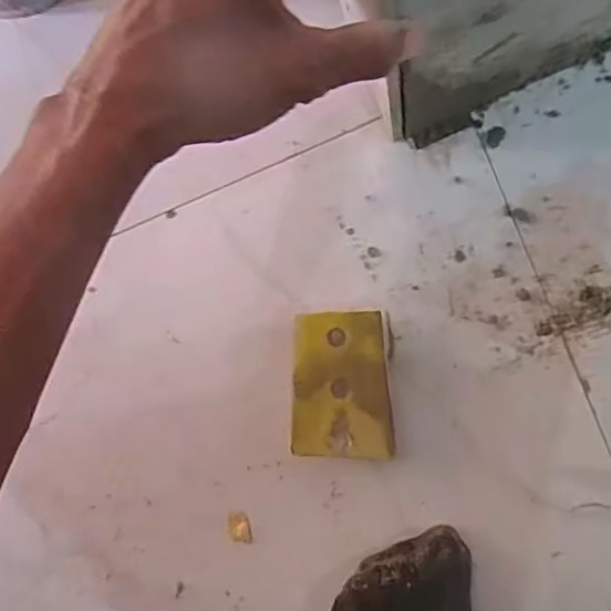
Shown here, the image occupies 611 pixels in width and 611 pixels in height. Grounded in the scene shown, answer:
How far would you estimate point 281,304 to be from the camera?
0.500 m

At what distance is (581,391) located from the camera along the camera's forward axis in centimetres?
45.8

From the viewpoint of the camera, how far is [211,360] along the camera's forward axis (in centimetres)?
51.2

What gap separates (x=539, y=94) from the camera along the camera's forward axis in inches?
18.30

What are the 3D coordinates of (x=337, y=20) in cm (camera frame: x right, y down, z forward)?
(1.9, -16.8, 37.5)

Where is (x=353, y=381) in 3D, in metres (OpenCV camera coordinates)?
(0.034, 0.054, 0.454)

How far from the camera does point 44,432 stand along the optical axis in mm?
529

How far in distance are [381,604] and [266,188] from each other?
0.320 metres

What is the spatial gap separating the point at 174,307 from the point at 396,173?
206mm

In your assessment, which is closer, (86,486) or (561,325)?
(561,325)

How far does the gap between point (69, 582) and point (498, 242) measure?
43.9 centimetres

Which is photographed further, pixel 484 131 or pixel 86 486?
pixel 86 486

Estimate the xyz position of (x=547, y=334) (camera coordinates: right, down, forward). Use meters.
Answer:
(0.176, 0.021, 0.463)

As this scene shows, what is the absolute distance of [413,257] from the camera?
1.571 feet

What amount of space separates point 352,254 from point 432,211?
0.067 metres

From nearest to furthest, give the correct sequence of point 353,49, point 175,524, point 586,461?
1. point 353,49
2. point 586,461
3. point 175,524

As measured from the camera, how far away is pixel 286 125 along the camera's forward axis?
1.645ft

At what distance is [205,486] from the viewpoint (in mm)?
503

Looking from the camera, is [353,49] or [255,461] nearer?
[353,49]

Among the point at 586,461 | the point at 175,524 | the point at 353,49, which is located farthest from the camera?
the point at 175,524

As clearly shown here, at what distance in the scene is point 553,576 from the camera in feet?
1.507

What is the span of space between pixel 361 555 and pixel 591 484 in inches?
6.97

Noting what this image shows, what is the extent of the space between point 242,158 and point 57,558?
365 mm
